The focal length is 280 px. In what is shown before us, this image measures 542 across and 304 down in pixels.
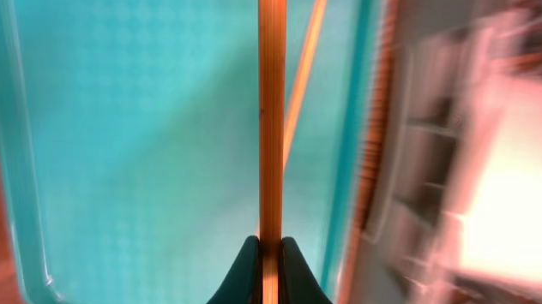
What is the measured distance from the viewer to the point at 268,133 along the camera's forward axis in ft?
0.27

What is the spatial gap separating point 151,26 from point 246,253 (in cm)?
20.6

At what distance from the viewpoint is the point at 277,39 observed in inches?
2.99

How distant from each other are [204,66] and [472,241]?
10.63 inches

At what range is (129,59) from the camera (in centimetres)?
22.3

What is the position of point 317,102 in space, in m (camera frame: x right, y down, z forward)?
(0.037, -0.040, 0.223)

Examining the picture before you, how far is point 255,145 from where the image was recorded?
0.23 metres

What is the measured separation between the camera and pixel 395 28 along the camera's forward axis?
0.20 m

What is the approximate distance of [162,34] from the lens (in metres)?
0.22

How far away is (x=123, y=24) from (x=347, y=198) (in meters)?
0.23

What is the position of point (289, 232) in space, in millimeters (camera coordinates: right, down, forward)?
(17, 72, 251)

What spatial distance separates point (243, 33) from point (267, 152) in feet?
0.52

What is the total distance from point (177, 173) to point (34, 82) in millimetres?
141

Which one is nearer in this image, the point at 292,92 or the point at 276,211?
the point at 276,211

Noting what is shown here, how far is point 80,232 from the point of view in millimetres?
263

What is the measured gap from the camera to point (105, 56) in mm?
224

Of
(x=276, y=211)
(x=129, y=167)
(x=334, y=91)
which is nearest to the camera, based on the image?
(x=276, y=211)

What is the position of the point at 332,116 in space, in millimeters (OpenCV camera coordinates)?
(50, -28, 225)

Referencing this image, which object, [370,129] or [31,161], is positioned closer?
[370,129]

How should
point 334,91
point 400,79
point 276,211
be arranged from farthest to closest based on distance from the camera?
point 334,91
point 400,79
point 276,211

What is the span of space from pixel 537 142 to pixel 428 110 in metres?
0.11

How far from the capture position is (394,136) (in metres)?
0.21

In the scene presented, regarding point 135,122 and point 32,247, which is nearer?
point 135,122
